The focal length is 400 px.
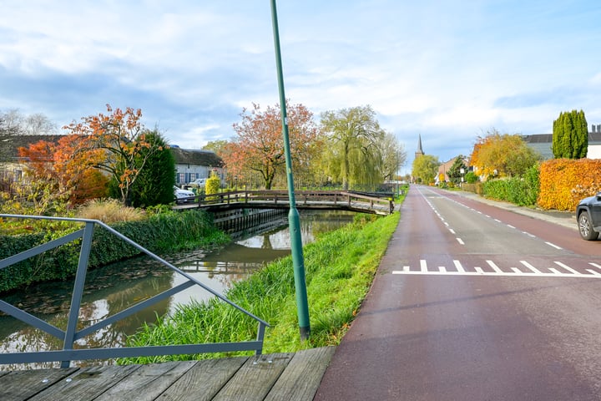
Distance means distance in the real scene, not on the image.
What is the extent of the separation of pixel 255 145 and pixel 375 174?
13293 mm

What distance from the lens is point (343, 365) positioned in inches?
153

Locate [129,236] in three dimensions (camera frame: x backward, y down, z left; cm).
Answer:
(-1606, 146, 687)

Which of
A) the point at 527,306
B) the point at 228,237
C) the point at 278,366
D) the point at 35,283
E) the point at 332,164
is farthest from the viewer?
the point at 332,164

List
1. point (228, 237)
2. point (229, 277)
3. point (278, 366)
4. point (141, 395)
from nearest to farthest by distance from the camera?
1. point (141, 395)
2. point (278, 366)
3. point (229, 277)
4. point (228, 237)

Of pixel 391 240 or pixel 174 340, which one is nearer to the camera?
pixel 174 340

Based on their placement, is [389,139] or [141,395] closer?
[141,395]

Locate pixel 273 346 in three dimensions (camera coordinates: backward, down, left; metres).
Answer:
(-5.10, 1.86, 0.35)

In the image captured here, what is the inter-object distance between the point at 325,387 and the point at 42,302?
9.86 m

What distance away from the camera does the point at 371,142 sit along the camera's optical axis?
4125 cm

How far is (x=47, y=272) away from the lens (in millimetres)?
11914

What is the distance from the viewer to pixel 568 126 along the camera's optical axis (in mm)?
30531

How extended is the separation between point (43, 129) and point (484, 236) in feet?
219

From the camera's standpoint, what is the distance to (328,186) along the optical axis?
51.5 meters

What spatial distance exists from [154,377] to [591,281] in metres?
7.63

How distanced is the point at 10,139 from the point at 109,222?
32.0 feet

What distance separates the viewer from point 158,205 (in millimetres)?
21062

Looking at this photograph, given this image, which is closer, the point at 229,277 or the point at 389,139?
the point at 229,277

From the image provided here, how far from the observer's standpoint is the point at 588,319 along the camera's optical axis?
17.0 feet

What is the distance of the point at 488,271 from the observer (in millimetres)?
8242

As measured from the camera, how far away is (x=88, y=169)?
1856cm

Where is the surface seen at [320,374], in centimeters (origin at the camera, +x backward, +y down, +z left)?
(-364, 159, -18)

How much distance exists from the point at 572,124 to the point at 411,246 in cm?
2650
